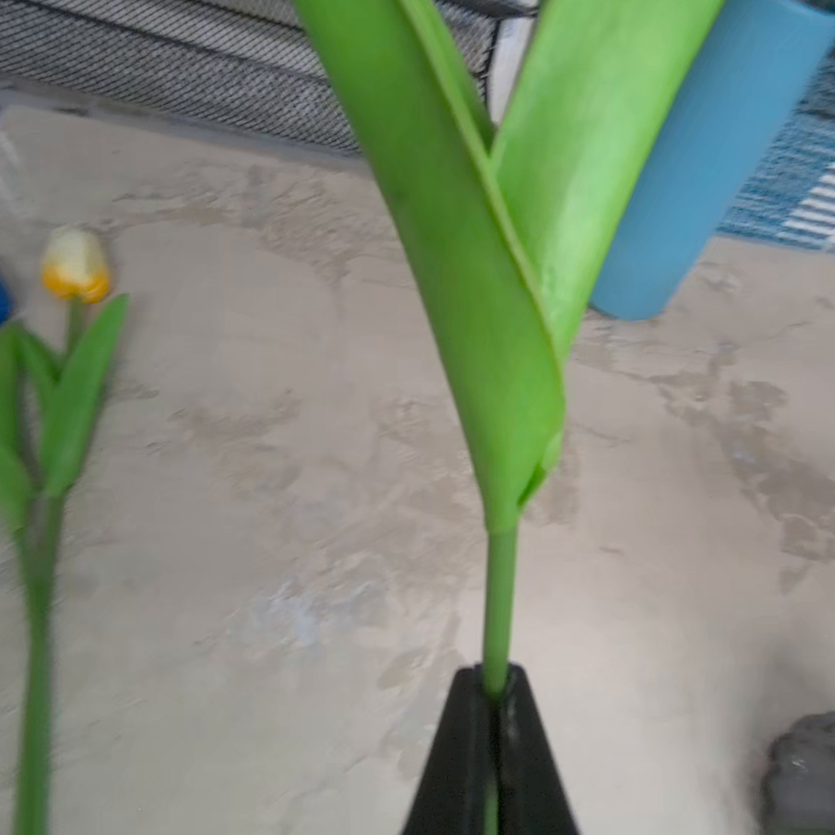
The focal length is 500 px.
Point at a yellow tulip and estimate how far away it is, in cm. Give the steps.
Location: (72, 267)
Opposite edges: (74, 296), (81, 228)
Span in the image = sqrt((81 - 74)^2 + (296 - 228)^2) = 68 px
Real span: about 4.0 cm
Depth = focal length * real span / span in the image = 500 * 4.0 / 68 = 29.4 cm
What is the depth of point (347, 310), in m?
0.36
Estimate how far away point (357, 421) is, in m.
0.32
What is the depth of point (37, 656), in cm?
22.4
